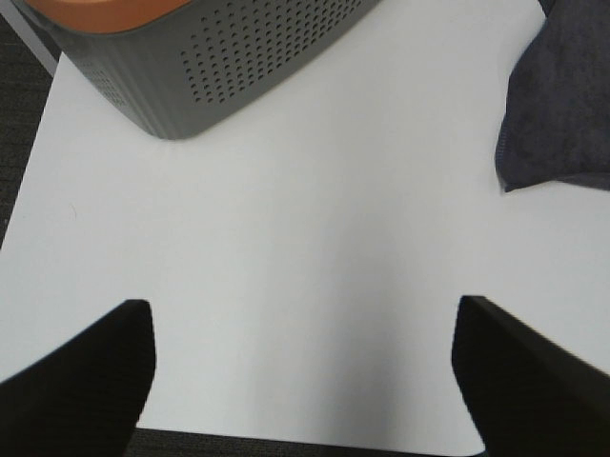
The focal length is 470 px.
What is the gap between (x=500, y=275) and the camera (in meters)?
0.401

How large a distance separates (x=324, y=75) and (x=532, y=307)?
28.0cm

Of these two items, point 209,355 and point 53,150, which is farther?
point 53,150

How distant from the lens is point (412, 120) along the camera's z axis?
0.448m

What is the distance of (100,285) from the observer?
390mm

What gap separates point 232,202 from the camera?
416mm

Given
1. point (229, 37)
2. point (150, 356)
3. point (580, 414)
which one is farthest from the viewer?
point (229, 37)

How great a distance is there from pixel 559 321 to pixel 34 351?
0.421 metres

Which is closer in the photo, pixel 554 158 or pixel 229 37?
pixel 229 37

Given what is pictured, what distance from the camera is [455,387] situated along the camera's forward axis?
0.371 metres

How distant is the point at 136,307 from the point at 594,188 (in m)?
0.442

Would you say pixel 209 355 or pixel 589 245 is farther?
pixel 589 245

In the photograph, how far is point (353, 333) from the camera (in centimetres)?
38.2

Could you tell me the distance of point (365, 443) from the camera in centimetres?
35.6

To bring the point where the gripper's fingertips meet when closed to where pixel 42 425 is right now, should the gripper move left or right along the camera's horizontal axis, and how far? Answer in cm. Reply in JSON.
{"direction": "left", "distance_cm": 3.9}

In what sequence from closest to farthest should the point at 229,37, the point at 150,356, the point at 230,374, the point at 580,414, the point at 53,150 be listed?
the point at 580,414 → the point at 150,356 → the point at 229,37 → the point at 230,374 → the point at 53,150

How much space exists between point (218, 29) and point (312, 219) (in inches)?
6.80

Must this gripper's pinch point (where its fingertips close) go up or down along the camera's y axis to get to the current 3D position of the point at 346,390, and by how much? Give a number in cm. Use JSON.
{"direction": "down", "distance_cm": 11.1}

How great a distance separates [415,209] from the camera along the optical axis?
16.47 inches

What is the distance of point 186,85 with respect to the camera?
0.357 m

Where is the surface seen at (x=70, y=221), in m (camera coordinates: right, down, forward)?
(-0.200, 0.012, 0.407)

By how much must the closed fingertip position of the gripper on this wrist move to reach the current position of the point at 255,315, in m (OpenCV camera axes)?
(-0.039, 0.057, 0.264)

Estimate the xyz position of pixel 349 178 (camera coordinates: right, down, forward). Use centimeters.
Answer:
(4.2, -2.7, 42.7)

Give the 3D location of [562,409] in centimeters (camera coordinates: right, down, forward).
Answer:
(4.2, 3.3, 7.7)

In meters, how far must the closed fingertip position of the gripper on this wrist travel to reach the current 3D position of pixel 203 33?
0.258

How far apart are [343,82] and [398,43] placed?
73 mm

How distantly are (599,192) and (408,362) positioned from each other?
0.769 feet
